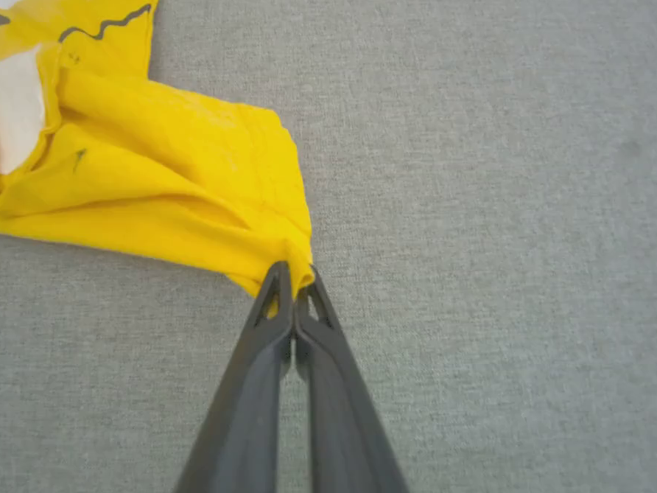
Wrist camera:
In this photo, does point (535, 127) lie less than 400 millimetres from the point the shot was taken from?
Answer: Yep.
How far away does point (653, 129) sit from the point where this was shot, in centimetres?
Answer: 19.8 centimetres, roughly.
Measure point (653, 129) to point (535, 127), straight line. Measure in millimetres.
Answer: roughly 65 millimetres
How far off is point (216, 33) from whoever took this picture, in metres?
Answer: Point (216, 33) sits about 0.190 metres away.
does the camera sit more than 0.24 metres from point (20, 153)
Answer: Nope.
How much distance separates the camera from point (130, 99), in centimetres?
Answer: Maybe 13.5 centimetres.
